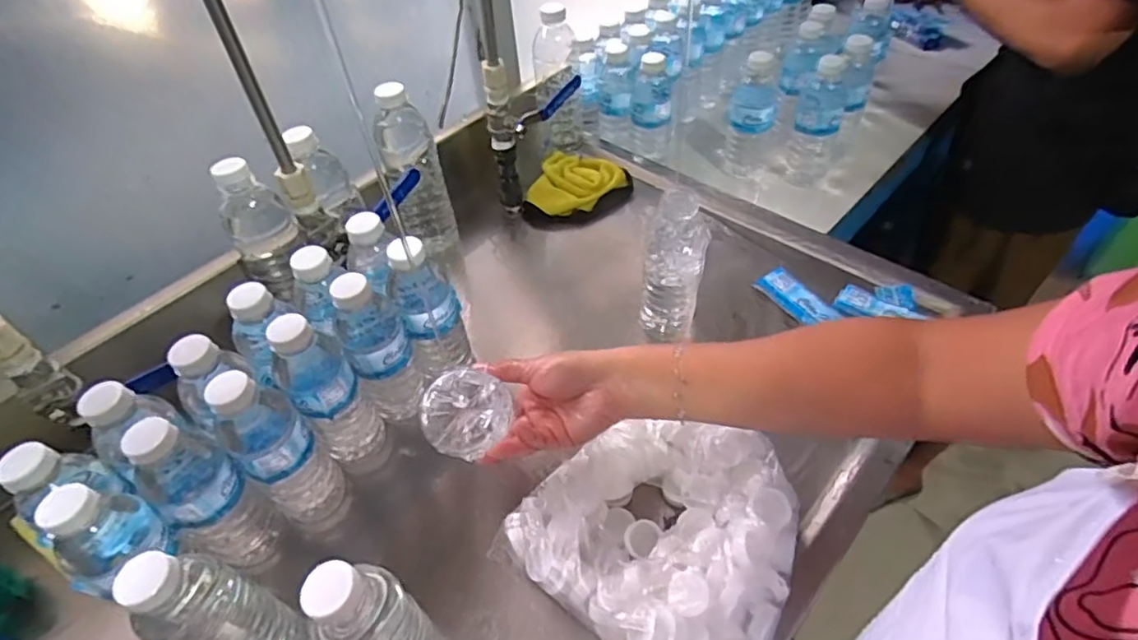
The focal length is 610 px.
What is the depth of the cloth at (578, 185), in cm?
81.4
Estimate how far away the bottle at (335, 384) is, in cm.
53.9
